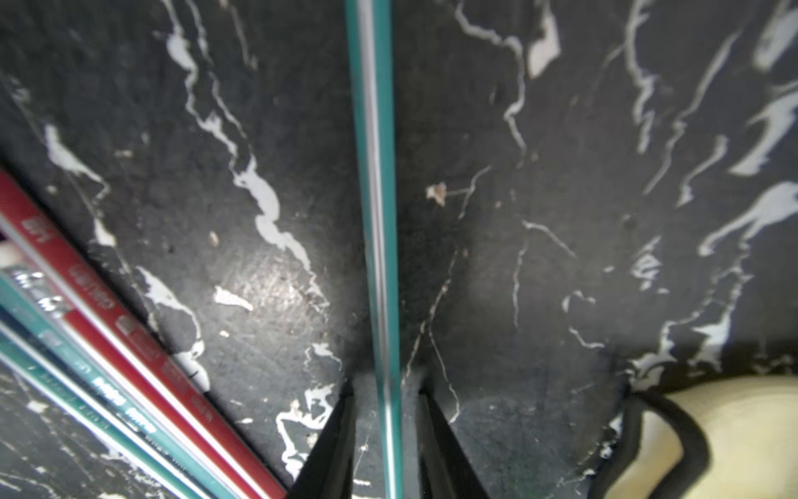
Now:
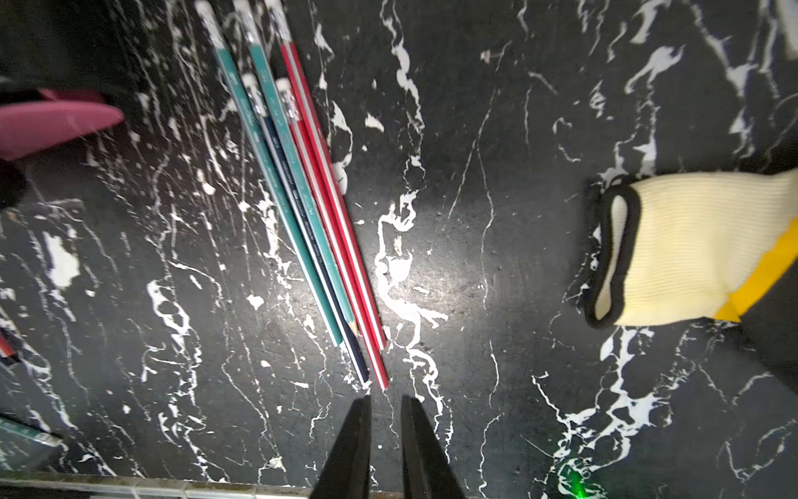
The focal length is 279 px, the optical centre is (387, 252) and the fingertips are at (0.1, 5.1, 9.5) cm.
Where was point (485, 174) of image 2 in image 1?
[444, 363]
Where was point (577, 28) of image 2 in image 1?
[628, 144]
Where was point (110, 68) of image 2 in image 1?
out of view
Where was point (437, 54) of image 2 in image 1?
[334, 188]
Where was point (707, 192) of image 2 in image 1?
out of view
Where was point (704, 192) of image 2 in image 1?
out of view
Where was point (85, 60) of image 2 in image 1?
out of view
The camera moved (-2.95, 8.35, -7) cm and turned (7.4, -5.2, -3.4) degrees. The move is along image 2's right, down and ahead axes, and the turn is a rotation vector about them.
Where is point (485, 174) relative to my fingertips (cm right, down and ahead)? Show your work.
Same point in image 1: (444, 363)
Lens distortion: small
Without the rotation = (444, 363) rotated by (-7.4, 5.2, 3.4) degrees = (467, 415)
Shift in y = 415 - 174 = 241 px
Pixels from centre = 415 - 252 = 163 px
Depth = (focal length · move down - pixels from centre · move ahead) / shift = (279 · 8.35 - 163 · (-7)) / 241 = (2329.65 - (-1141)) / 241 = 3470.65 / 241 = 14.4 cm
Right of the camera ≈ 5.1 cm
Down from the camera ≈ -3.8 cm
Offset = (right, down, depth) - fingertips = (5.1, -3.8, 14.4) - (0.1, 5.1, 9.5) = (5.0, -8.9, 4.9) cm
Between the fingers? no
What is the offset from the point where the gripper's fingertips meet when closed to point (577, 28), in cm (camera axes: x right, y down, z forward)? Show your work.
Same point in image 1: (628, 144)
Lens distortion: small
Without the rotation = (628, 144) rotated by (-7.4, 5.2, 3.4) degrees = (670, 192)
Shift in y = 192 - 28 = 164 px
Pixels from centre = 192 - 252 = -60 px
Depth = (focal length · move down - pixels from centre · move ahead) / shift = (279 · 8.35 - (-60) · (-7)) / 164 = (2329.65 - 420) / 164 = 1909.65 / 164 = 11.6 cm
Right of the camera ≈ 7.9 cm
Down from the camera ≈ -8.7 cm
Offset = (right, down, depth) - fingertips = (7.9, -8.7, 11.6) - (0.1, 5.1, 9.5) = (7.8, -13.8, 2.1) cm
Between the fingers? no
